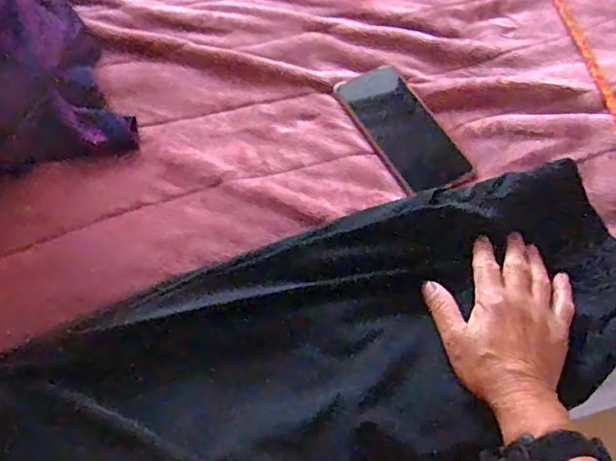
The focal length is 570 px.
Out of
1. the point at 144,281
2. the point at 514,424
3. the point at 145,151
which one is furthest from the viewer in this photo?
the point at 145,151

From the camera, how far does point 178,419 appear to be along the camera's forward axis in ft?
1.547

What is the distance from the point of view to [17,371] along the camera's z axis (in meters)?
0.445

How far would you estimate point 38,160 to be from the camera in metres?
0.553

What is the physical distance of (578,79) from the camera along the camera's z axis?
653mm

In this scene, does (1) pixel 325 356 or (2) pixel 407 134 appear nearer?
(1) pixel 325 356

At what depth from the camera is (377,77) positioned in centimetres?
64.1

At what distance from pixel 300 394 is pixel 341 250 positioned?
130 millimetres

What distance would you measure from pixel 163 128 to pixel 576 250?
16.53 inches

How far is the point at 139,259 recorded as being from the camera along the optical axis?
20.24 inches

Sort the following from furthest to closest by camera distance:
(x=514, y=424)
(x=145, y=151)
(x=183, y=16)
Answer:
(x=183, y=16), (x=145, y=151), (x=514, y=424)

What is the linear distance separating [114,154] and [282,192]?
17.2cm

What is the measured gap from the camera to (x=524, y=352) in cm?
45.6

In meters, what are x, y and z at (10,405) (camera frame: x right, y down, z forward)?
(-0.223, 0.131, 0.431)

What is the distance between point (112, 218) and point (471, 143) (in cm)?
36.9

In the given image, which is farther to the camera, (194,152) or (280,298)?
(194,152)

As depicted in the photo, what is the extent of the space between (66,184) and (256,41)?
27.2 centimetres

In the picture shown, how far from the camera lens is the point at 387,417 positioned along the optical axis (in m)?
0.484

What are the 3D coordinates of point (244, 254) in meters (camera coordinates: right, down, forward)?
(-0.057, 0.021, 0.514)

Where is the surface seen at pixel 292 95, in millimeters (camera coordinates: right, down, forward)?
(-17, -148, 631)

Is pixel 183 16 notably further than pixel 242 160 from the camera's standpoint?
Yes

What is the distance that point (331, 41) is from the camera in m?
0.669

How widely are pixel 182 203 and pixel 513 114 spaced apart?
0.362m
